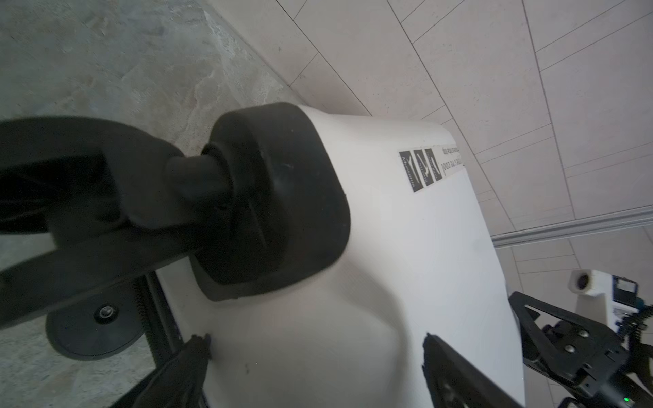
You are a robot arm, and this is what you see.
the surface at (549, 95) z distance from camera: 429 mm
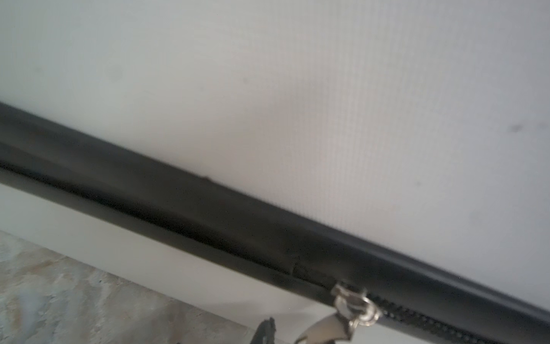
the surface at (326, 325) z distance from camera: 81 mm
